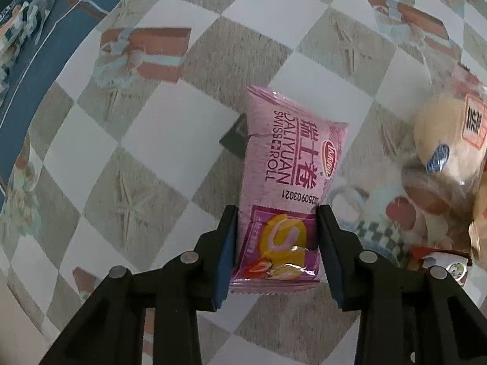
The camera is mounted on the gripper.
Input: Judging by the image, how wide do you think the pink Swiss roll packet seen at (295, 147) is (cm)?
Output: 3.8cm
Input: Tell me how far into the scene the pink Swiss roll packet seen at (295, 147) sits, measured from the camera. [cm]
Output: 10.8cm
